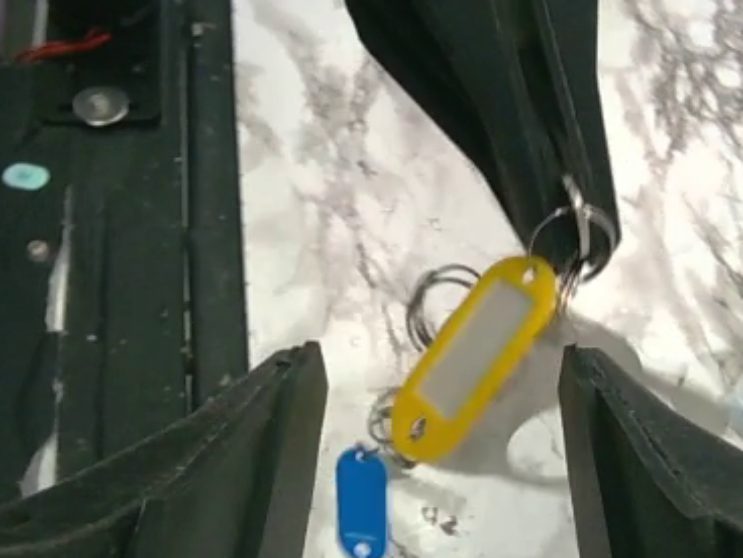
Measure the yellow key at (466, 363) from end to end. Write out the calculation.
Real span ~ 4.9 cm
Edges: (401, 454), (543, 259)
Apparent span = sqrt((543 - 401)**2 + (454 - 259)**2) = 241 px
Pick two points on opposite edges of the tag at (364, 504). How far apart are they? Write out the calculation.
Real span ~ 1.9 cm
Edges: (339, 506), (387, 504)
Apparent span = sqrt((387 - 339)**2 + (506 - 504)**2) = 48 px
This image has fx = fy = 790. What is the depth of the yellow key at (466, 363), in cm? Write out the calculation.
Depth = focal length * real span / apparent span = 790 * 4.9 / 241 = 16.1 cm
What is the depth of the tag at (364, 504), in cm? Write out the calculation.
Depth = focal length * real span / apparent span = 790 * 1.9 / 48 = 31.3 cm
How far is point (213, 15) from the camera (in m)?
0.536
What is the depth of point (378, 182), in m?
0.489
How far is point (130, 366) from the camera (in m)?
0.407
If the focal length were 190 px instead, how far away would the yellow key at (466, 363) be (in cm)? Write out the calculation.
Depth = focal length * real span / apparent span = 190 * 4.9 / 241 = 3.9 cm
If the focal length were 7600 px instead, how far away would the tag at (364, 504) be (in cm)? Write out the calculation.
Depth = focal length * real span / apparent span = 7600 * 1.9 / 48 = 300.8 cm
